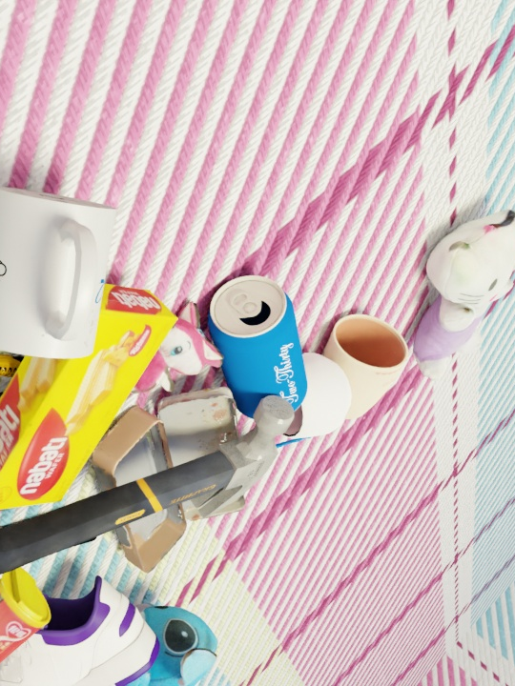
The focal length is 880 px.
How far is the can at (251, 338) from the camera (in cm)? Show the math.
Edge pixels: (226, 282), (253, 416)
True size ≈ 13.0 cm
Apparent size = sqrt((253 - 226)^2 + (416 - 282)^2) = 137 px
Distance from the camera = focal length * true size / apparent size = 880 * 13.0 / 137 = 83.5 cm
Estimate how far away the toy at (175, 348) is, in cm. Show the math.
Edge pixels: (135, 390), (216, 348)
True size ≈ 7.7 cm
Apparent size = sqrt((216 - 135)^2 + (390 - 348)^2) = 91 px
Distance from the camera = focal length * true size / apparent size = 880 * 7.7 / 91 = 74.5 cm
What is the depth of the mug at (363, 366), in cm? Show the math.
Edge pixels: (340, 317), (373, 407)
True size ≈ 10.8 cm
Apparent size = sqrt((373 - 340)^2 + (407 - 317)^2) = 96 px
Distance from the camera = focal length * true size / apparent size = 880 * 10.8 / 96 = 99.0 cm
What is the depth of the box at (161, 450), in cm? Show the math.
Edge pixels: (230, 391), (117, 543)
True size ≈ 19.1 cm
Apparent size = sqrt((230 - 117)^2 + (543 - 391)^2) = 189 px
Distance from the camera = focal length * true size / apparent size = 880 * 19.1 / 189 = 88.9 cm
